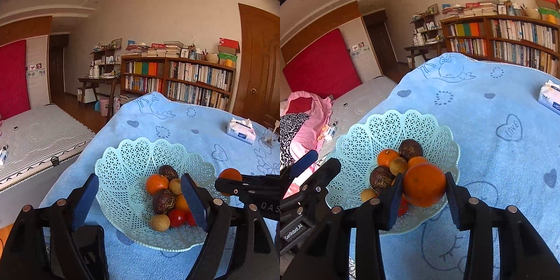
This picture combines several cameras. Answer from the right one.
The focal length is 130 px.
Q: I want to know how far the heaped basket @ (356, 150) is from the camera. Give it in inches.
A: About 9.2 in.
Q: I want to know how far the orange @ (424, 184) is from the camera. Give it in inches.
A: About 4.0 in.
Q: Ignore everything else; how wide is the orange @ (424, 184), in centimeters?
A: About 3.5 cm.
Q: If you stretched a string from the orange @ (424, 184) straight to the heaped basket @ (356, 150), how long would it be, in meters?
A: About 0.187 m.
